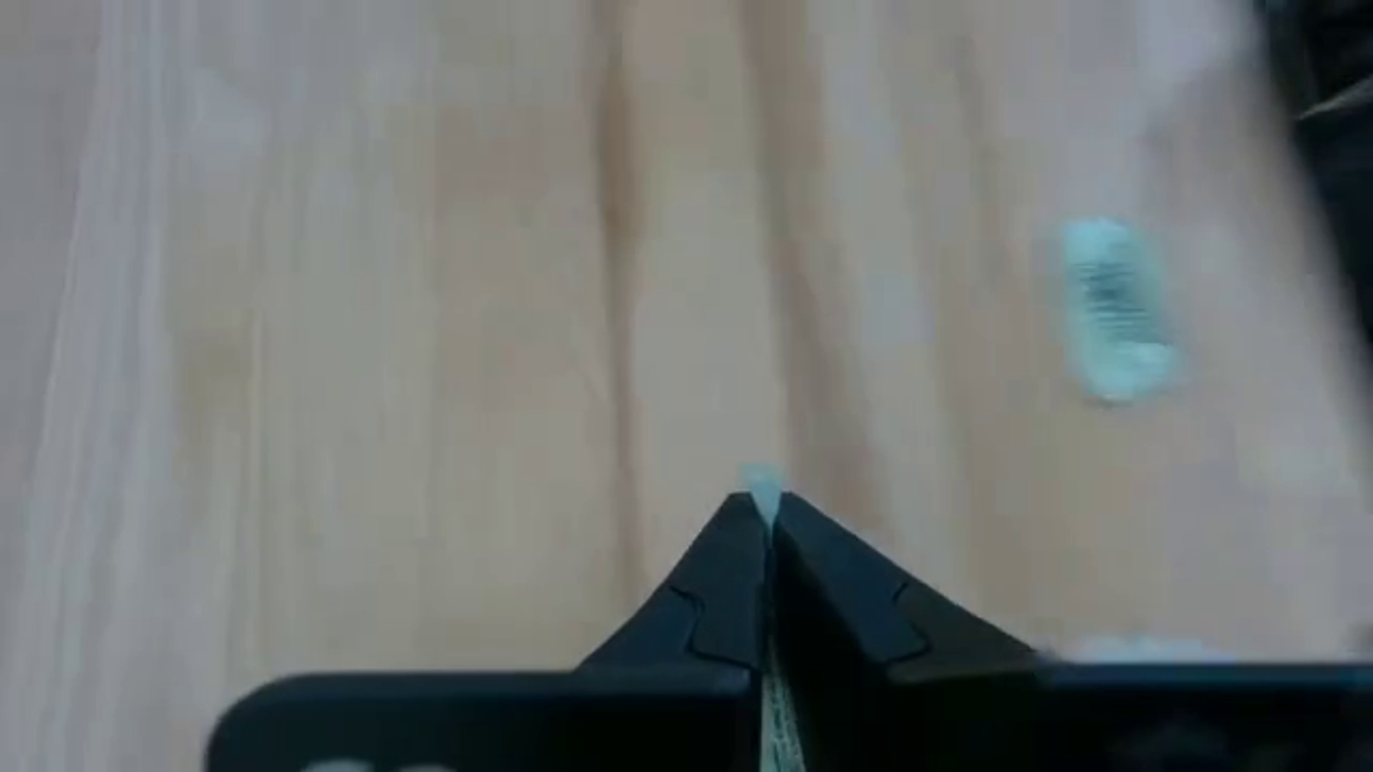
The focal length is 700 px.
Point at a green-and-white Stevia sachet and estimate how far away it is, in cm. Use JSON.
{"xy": [1123, 346], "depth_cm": 20.2}
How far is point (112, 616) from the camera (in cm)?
15.7
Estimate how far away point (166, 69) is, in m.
0.194
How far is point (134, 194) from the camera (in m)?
0.184
